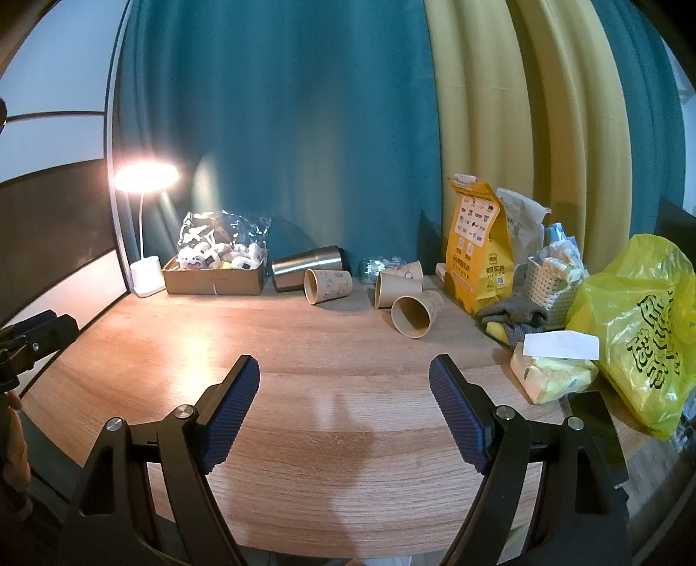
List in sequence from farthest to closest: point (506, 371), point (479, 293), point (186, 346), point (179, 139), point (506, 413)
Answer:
point (179, 139) → point (479, 293) → point (186, 346) → point (506, 371) → point (506, 413)

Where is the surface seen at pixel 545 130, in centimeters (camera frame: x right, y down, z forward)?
(50.1, -39.1, 44.9)

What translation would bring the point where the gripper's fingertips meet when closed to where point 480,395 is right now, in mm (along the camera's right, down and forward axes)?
(47, 2, -48)

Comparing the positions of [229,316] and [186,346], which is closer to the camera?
[186,346]

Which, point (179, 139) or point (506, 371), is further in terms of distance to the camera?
point (179, 139)

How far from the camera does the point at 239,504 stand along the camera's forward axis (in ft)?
0.578

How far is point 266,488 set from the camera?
0.198 meters

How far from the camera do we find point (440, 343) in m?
0.416

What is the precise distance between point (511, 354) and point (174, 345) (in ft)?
1.865

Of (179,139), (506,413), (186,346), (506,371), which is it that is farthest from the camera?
(179,139)

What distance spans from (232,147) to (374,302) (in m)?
0.479

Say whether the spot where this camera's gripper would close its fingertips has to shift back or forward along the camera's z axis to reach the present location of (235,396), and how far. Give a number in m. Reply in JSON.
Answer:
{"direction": "back", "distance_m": 0.043}

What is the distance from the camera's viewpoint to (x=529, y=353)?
0.288 metres

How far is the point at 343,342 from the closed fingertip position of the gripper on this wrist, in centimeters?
30.5

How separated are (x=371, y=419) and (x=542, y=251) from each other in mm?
431

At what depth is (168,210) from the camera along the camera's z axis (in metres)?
0.553

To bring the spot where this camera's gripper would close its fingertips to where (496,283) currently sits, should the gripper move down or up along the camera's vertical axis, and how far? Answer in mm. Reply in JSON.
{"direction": "up", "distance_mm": 41}

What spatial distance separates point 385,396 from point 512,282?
33.6 cm

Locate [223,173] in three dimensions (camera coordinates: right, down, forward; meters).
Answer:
(-0.291, -0.268, 0.549)

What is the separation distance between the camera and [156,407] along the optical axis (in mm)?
266

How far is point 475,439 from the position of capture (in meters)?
0.065

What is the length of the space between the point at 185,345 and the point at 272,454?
0.266 meters

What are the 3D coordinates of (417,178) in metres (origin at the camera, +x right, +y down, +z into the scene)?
(0.168, -0.255, 0.583)

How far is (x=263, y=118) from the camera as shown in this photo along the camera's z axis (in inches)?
19.65

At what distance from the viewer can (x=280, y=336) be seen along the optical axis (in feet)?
1.441

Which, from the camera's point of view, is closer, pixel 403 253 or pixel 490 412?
pixel 490 412

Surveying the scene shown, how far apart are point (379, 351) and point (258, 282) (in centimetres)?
30.7
